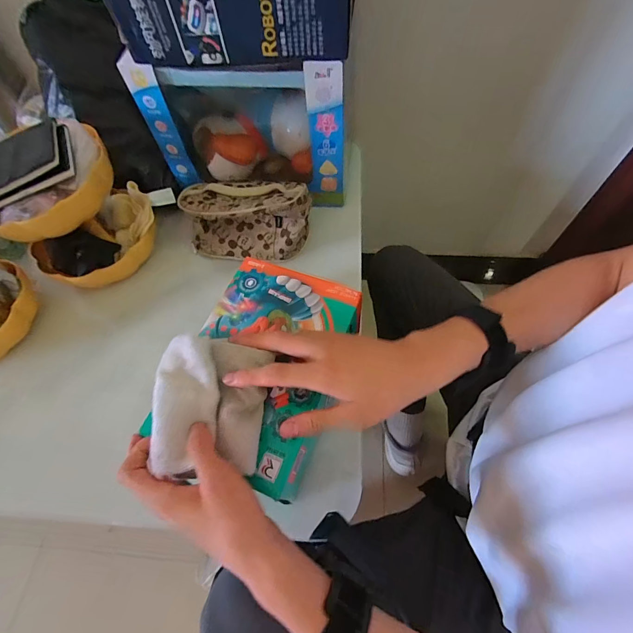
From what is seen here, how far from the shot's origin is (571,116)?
2.331ft

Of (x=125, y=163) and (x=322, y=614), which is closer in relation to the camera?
(x=322, y=614)

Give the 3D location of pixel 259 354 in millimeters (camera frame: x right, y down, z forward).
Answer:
(-52, 35, 311)

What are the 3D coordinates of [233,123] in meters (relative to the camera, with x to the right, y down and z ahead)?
(-0.137, -0.320, 0.567)

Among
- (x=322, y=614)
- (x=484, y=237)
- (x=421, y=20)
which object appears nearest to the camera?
(x=322, y=614)

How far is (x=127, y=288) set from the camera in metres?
0.558

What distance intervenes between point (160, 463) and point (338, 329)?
0.203 metres

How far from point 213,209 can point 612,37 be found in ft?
2.331

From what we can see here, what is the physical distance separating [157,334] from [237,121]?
376 millimetres

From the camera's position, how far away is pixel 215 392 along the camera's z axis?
0.981 feet

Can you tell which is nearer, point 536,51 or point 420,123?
point 536,51

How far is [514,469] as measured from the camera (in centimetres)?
31.4

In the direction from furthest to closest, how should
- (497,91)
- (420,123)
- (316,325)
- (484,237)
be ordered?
(484,237)
(420,123)
(497,91)
(316,325)

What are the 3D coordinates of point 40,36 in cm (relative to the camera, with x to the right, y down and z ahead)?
(-40.4, -40.9, 50.0)

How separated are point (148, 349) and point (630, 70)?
0.964 meters

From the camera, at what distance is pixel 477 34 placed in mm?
595

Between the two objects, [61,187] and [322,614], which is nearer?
[322,614]

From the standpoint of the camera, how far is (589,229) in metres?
0.784

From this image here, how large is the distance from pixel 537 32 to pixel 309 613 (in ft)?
2.764

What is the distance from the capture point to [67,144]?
0.432m

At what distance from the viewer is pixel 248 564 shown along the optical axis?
0.779 feet

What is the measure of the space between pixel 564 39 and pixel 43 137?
0.813 m

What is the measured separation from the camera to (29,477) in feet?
1.420
